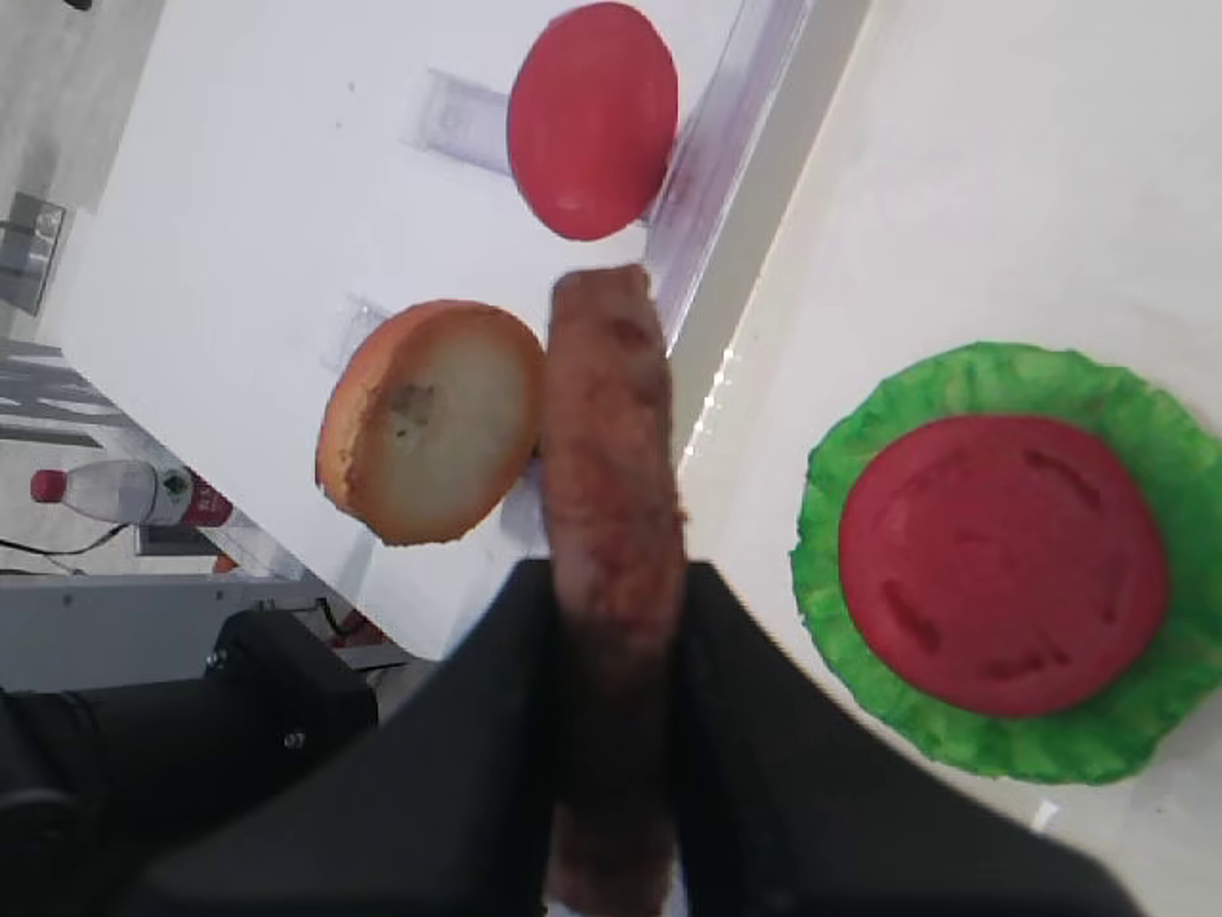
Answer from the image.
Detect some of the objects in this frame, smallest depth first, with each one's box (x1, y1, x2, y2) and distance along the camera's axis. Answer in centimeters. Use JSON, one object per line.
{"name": "green lettuce leaf", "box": [790, 342, 1222, 783], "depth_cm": 24.0}
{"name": "red oval toy", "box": [840, 416, 1169, 716], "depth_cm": 25.3}
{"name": "red oval toy", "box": [508, 2, 678, 241], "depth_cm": 31.4}
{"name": "bread bun", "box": [315, 300, 544, 544], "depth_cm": 33.1}

